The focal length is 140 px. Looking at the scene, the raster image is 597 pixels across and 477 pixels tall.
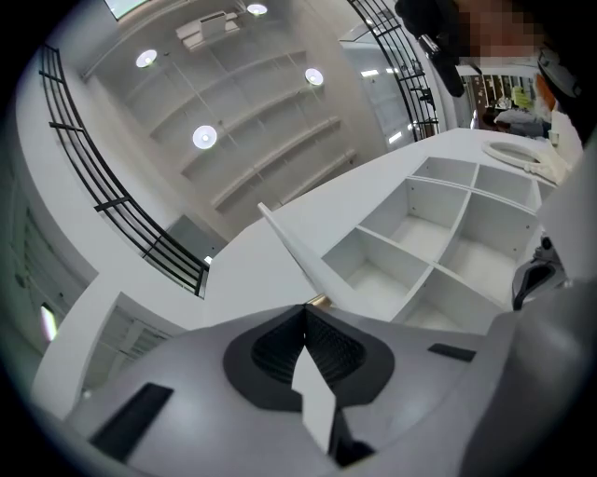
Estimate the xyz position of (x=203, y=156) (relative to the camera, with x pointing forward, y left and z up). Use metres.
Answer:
(2.942, 2.525, 2.116)

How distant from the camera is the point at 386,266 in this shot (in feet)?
1.764

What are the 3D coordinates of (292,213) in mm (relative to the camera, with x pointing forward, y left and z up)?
(1526, 92, 265)

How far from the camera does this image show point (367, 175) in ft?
4.183

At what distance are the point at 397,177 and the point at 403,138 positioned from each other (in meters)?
5.558

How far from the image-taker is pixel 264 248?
1.323m

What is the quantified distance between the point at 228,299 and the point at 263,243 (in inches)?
24.63

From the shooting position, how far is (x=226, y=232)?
3386 millimetres

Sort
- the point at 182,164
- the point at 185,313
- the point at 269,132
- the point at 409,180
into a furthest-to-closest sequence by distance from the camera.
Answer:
the point at 269,132, the point at 182,164, the point at 185,313, the point at 409,180

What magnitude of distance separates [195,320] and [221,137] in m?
3.891

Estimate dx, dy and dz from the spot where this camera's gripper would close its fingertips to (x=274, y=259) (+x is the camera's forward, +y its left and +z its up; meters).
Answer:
(0.999, 0.217, -0.120)

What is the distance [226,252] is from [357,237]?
5.916 ft

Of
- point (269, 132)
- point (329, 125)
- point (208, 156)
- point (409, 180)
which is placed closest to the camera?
point (409, 180)

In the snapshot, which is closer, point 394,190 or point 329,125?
point 394,190

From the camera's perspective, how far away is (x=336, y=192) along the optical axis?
1.353 m

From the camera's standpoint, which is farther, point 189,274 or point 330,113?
point 330,113

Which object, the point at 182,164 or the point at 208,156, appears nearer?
the point at 182,164

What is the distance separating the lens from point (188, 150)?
255.1 centimetres

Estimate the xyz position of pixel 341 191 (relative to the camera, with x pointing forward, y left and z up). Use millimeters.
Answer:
(1309, -401, 455)

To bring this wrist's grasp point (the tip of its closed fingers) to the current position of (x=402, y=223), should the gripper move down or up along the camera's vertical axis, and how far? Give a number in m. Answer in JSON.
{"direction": "up", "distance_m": 0.138}

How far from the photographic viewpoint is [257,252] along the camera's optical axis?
1340mm

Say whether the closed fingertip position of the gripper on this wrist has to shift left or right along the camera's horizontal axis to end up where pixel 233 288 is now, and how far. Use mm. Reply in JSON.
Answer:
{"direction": "left", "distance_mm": 602}

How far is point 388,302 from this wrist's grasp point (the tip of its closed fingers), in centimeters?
55.6

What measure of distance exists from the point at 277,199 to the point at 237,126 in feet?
7.742

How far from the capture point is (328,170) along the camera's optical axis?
4410 millimetres

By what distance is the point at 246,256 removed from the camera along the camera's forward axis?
1.411 meters

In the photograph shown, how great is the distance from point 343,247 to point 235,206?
158.67 inches
